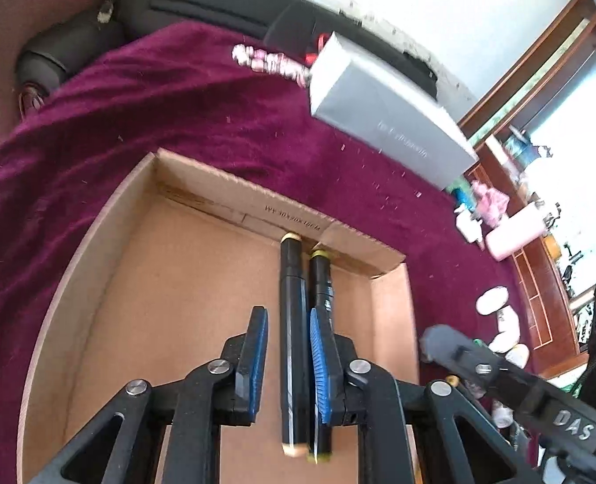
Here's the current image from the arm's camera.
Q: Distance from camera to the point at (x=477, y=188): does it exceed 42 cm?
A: Yes.
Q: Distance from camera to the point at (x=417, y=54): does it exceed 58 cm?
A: Yes.
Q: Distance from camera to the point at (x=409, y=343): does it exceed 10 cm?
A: Yes.
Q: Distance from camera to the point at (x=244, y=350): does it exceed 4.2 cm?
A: Yes.
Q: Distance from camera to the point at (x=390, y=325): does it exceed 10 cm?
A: Yes.
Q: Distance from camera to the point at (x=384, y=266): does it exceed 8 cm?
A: Yes.
